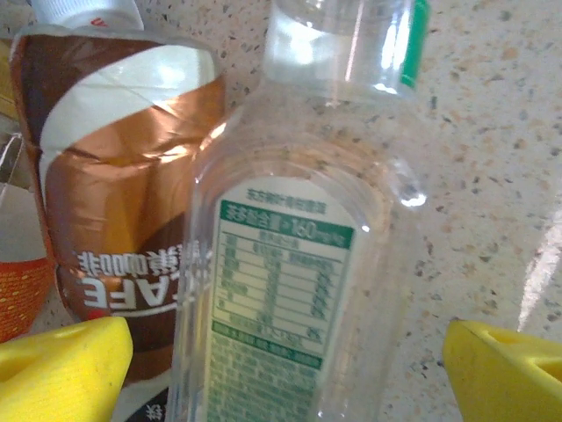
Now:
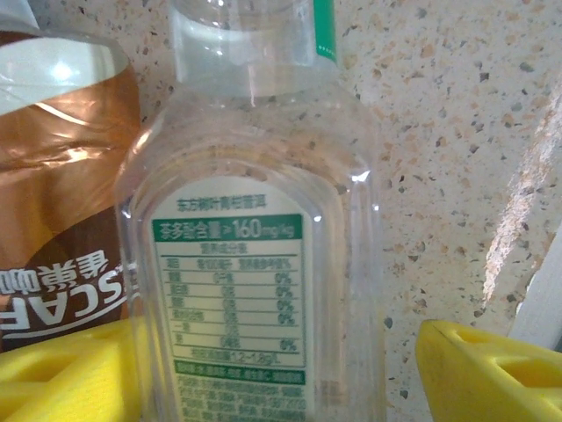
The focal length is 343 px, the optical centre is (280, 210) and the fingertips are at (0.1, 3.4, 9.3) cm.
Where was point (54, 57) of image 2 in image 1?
[173, 62]
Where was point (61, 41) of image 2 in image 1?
[179, 48]
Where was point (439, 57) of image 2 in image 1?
[522, 59]
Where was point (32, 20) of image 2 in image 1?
[142, 26]
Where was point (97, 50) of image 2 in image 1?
[203, 55]
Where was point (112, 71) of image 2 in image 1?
[213, 75]
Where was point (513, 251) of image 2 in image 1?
out of view
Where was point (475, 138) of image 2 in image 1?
[557, 141]
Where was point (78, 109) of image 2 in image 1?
[187, 109]
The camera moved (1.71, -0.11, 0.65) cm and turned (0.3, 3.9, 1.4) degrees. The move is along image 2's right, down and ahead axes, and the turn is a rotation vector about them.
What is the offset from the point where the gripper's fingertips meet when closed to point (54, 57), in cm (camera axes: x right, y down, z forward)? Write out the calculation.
In image 1: (173, 62)
Lens distortion: small
With the camera's turn undone = (173, 62) rotated by (-0.3, -3.9, -1.4) degrees = (143, 64)
Parallax in x = 143 - 54 = 89 px
Pixels from centre = 143 - 280 = -137 px
Depth = (focal length × move right - pixels from centre × move ahead) / parallax = (343 × 1.71 - (-137) × 0.65) / 89 = (586.53 - (-89.05)) / 89 = 675.58 / 89 = 7.6 cm
Right of the camera = (x - centre x) × depth / focal length = (54 - 280) × 7.6 / 343 = -5.0 cm
Down from the camera = (y - centre y) × depth / focal length = (57 - 210) × 7.6 / 343 = -3.4 cm
Offset = (right, down, depth) - fingertips = (-5.0, -3.4, 7.6) - (0.1, 3.4, 9.3) = (-5.1, -6.8, -1.7) cm
Between the fingers? no
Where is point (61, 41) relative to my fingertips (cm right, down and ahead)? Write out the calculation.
In image 1: (179, 48)
Lens distortion: small
With the camera's turn undone = (179, 48) rotated by (-0.3, -3.9, -1.4) degrees = (149, 49)
Parallax in x = 149 - 61 = 88 px
Pixels from centre = 149 - 280 = -131 px
Depth = (focal length × move right - pixels from centre × move ahead) / parallax = (343 × 1.71 - (-131) × 0.65) / 88 = (586.53 - (-85.15)) / 88 = 671.68 / 88 = 7.6 cm
Right of the camera = (x - centre x) × depth / focal length = (61 - 280) × 7.6 / 343 = -4.9 cm
Down from the camera = (y - centre y) × depth / focal length = (41 - 210) × 7.6 / 343 = -3.7 cm
Offset = (right, down, depth) - fingertips = (-4.9, -3.7, 7.6) - (0.1, 3.4, 9.3) = (-5.0, -7.1, -1.7) cm
Between the fingers? no
